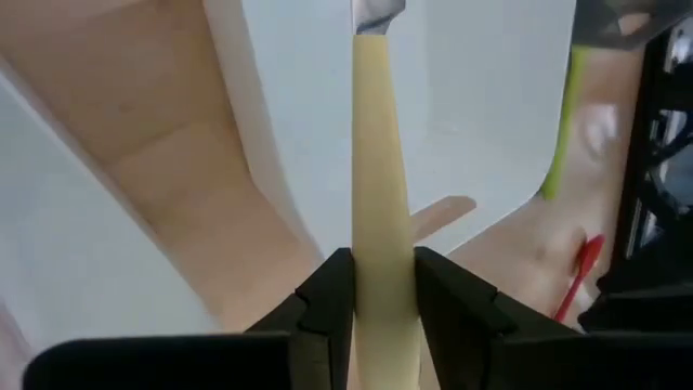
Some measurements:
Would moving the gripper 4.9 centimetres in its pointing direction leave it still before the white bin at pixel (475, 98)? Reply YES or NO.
YES

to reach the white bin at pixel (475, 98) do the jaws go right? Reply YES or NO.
YES

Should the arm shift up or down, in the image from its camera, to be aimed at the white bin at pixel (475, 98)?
up

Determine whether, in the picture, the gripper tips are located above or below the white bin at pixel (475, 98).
below

